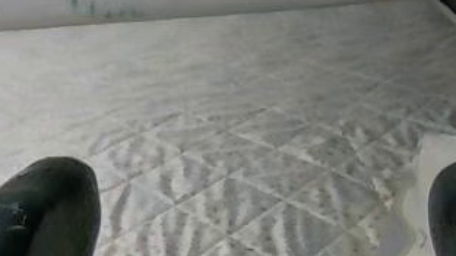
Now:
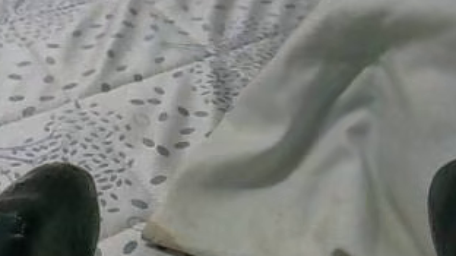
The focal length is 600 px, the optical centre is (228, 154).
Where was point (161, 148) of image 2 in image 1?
out of view
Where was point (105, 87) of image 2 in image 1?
out of view
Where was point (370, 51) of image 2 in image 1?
out of view
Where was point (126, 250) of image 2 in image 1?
out of view
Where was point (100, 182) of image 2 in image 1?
out of view
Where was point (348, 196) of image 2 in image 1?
out of view
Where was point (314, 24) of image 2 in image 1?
out of view
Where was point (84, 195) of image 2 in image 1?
on the gripper
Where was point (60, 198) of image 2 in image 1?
on the gripper
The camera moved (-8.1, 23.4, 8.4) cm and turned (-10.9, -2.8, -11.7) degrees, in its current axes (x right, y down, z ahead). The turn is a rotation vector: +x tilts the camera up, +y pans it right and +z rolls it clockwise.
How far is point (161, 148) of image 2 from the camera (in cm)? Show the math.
Match in image 1: out of view, so can't triangulate
Depth by eye ~ 32.2 cm
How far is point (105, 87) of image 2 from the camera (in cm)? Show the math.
Match in image 1: out of view, so can't triangulate
Depth by eye ~ 35.9 cm
